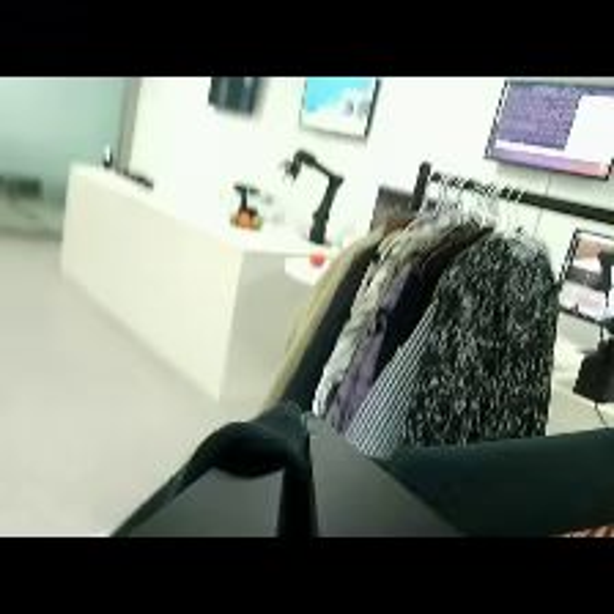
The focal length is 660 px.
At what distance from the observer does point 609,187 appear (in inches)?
124.85
